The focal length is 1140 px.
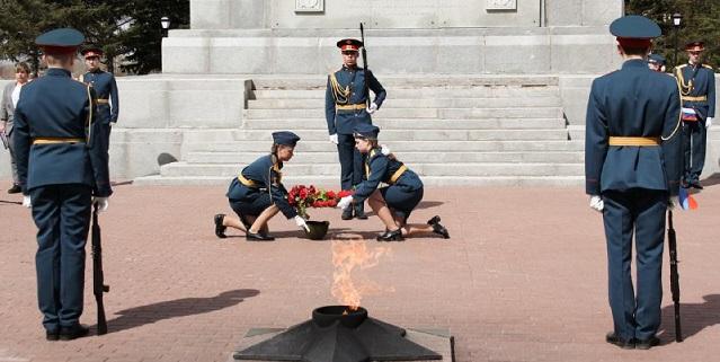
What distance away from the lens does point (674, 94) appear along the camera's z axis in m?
6.83

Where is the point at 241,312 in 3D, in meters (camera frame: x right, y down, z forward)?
(-0.81, 0.90, 7.80)

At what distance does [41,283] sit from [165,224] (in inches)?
218

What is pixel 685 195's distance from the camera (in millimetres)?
7141

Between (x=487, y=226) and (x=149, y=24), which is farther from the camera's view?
(x=149, y=24)

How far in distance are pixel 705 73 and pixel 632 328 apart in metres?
10.3

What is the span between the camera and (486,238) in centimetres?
1140

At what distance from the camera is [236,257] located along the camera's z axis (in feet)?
33.8

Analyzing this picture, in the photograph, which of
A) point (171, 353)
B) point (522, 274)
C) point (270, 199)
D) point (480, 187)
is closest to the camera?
point (171, 353)

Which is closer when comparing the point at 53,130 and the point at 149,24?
the point at 53,130

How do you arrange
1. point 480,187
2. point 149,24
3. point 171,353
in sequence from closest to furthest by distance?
1. point 171,353
2. point 480,187
3. point 149,24

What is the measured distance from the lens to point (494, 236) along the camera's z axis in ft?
37.9

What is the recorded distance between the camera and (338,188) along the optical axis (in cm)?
1638

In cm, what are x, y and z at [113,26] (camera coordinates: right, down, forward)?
(-992, -621, 4603)

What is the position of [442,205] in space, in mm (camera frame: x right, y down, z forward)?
(1029, 310, 14312)

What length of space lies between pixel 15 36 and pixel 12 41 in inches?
25.7

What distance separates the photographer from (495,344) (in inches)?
271

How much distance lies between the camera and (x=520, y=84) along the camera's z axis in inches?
784

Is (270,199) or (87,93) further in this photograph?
(270,199)

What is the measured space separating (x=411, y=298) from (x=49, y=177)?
2768 millimetres

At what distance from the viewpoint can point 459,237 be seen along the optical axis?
11.5 metres

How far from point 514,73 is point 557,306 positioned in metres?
13.9

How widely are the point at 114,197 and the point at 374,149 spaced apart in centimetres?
566
